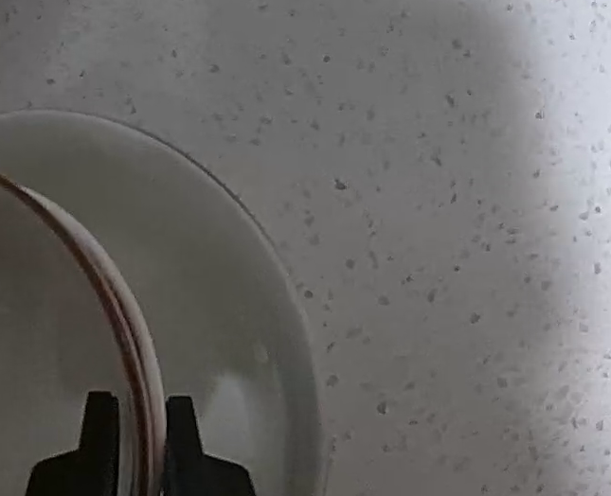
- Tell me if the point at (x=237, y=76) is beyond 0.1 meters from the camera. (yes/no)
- Yes
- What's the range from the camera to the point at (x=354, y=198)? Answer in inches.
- 7.4 inches
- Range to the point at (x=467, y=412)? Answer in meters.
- 0.175 meters
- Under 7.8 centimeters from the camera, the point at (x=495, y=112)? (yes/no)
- No
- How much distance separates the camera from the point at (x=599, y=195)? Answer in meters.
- 0.184 meters
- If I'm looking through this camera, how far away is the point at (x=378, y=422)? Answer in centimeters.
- 17.6 centimeters
